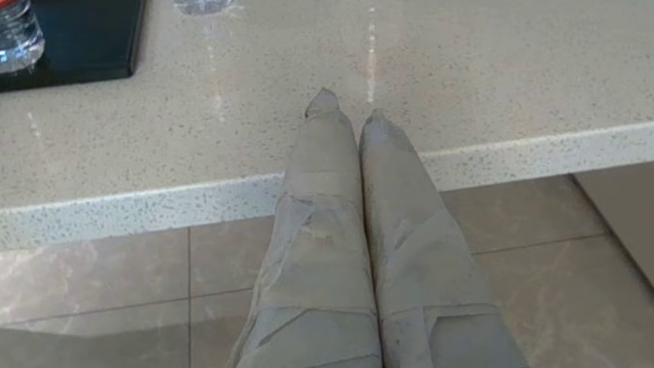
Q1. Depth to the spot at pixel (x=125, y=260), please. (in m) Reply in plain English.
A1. The picture puts the spot at pixel (x=125, y=260) at a depth of 1.48 m.

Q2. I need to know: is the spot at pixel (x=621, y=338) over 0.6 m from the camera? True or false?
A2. true

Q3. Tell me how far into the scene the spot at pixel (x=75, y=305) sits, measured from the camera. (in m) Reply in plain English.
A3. The distance between the lens and the spot at pixel (x=75, y=305) is 1.39 m.

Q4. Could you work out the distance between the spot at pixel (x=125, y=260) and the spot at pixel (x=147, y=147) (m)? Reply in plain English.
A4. The distance separating the spot at pixel (x=125, y=260) and the spot at pixel (x=147, y=147) is roughly 1.11 m.

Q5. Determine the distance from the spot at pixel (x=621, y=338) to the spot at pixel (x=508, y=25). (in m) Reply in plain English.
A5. The real-world distance between the spot at pixel (x=621, y=338) and the spot at pixel (x=508, y=25) is approximately 0.96 m.

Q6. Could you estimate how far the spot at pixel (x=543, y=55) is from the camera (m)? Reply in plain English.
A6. The spot at pixel (x=543, y=55) appears at a camera distance of 0.53 m.

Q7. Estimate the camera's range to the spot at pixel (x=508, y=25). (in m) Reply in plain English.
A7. The spot at pixel (x=508, y=25) appears at a camera distance of 0.57 m.

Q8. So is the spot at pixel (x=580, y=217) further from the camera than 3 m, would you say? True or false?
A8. false

